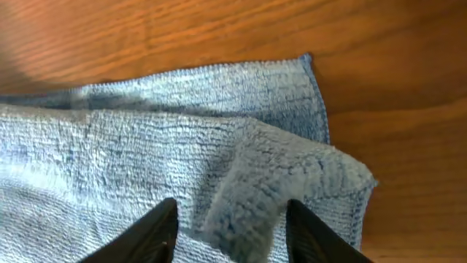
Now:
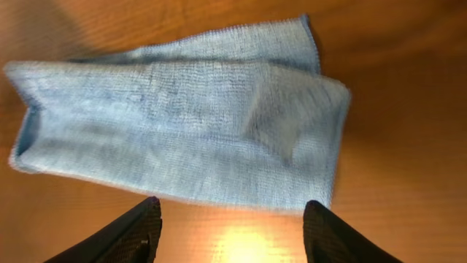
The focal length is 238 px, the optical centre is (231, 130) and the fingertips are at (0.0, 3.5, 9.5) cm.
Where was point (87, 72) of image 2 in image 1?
[2, 116]
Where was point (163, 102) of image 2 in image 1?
[98, 164]
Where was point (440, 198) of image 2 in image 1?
out of view
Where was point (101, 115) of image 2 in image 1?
[14, 177]
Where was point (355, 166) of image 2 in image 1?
out of view
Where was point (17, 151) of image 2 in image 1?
out of view
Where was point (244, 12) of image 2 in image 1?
[225, 43]
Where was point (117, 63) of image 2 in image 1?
[50, 106]
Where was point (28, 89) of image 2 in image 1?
out of view
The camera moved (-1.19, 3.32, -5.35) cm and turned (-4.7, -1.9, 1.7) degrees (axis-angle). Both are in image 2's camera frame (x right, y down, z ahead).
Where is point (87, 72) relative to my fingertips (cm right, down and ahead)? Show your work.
Match in image 1: (2, 116)
Lens distortion: small
Corrected for the turn = (2, 116) rotated by (4.7, 1.9, -1.7) degrees = (15, 104)
Disparity in x = 15 - 87 = -72 px
Pixels from centre = 15 - 231 = -216 px
Depth = (focal length × move right - pixels from centre × move ahead) / disparity = (238 × (-1.19) - (-216) × (-5.35)) / (-72) = (-283.22 - 1155.6) / (-72) = -1438.82 / (-72) = 20.0 cm
Right of the camera ≈ -12.3 cm
Down from the camera ≈ -4.9 cm
Offset = (right, down, depth) - fingertips = (-12.3, -4.9, 20.0) - (0.0, 3.5, 9.5) = (-12.3, -8.4, 10.5) cm
Between the fingers? no
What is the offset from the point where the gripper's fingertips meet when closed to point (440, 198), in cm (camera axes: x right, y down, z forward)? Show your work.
Match in image 1: out of view, so can't triangulate
Depth ≈ 13.8 cm
Right of the camera ≈ 12.3 cm
Down from the camera ≈ 4.0 cm
Offset = (right, down, depth) - fingertips = (12.3, 4.0, 13.8) - (0.0, 3.5, 9.5) = (12.3, 0.5, 4.3) cm
Between the fingers? no
